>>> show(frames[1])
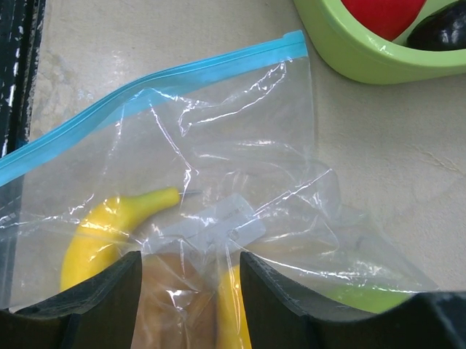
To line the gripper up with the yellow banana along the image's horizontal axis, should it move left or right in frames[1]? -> left
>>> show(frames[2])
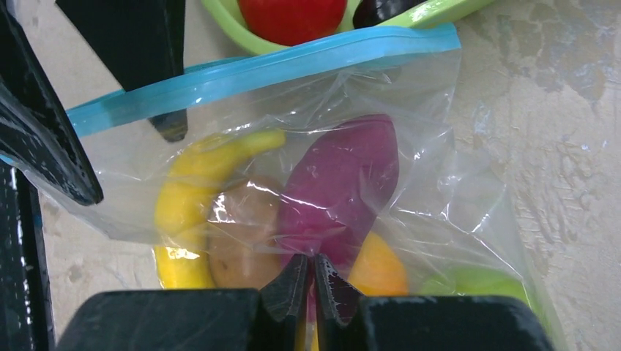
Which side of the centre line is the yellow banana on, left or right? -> left
